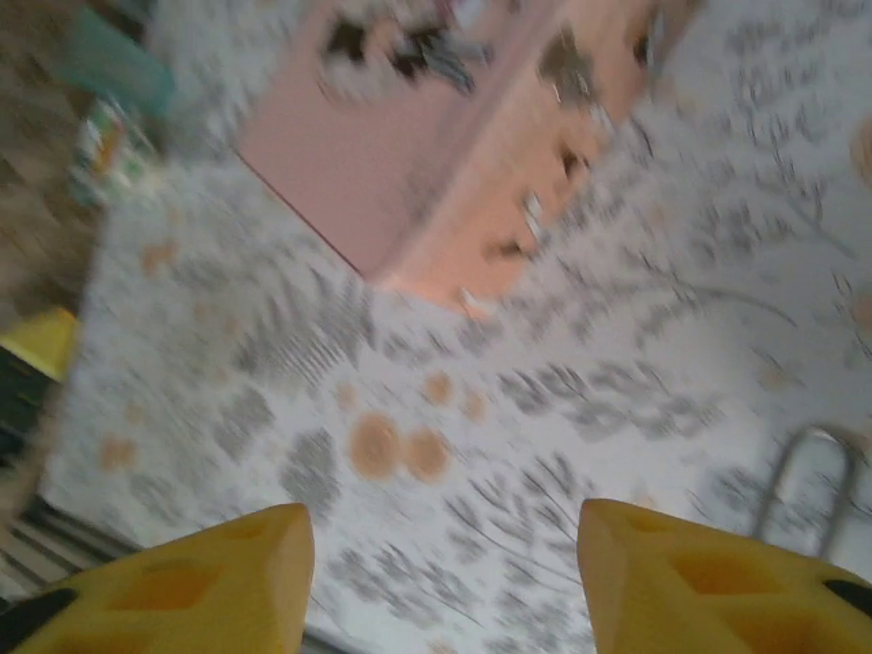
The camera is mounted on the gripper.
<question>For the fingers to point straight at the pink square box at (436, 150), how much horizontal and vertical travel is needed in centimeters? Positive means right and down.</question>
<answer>[-0.1, -4.4]</answer>
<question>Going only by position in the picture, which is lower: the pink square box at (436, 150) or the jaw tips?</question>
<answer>The jaw tips.</answer>
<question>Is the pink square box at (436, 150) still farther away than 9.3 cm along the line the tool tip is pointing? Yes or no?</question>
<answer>Yes.</answer>
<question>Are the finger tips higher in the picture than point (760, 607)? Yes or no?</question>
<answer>Yes.</answer>
